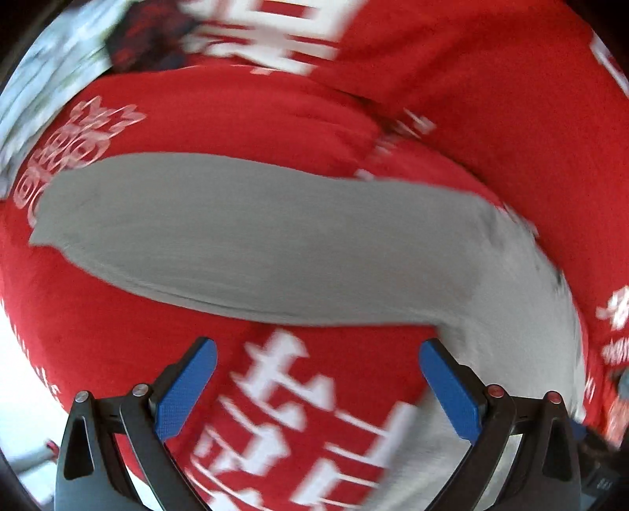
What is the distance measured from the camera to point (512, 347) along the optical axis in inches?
6.25

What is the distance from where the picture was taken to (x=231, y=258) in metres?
0.149

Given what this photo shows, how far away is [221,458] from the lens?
4.33 inches

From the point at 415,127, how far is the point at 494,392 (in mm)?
279

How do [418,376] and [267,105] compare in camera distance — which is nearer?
[418,376]

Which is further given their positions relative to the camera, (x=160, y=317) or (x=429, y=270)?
(x=429, y=270)

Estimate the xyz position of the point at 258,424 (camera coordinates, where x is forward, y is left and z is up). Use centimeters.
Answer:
(12.2, 3.4, -9.4)

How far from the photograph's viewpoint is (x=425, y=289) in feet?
0.535

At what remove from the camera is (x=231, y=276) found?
14.6 cm

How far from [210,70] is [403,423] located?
36.6cm

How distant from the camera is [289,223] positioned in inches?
6.46

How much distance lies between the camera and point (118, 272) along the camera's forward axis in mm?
126

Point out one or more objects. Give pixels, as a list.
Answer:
- red cloth [491,79]

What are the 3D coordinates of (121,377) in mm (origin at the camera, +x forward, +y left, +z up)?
(112, 130, -74)

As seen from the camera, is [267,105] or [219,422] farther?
[267,105]

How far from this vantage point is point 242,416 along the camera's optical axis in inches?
4.86

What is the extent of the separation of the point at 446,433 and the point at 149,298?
21.5cm

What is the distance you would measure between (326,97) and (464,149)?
17.0 cm
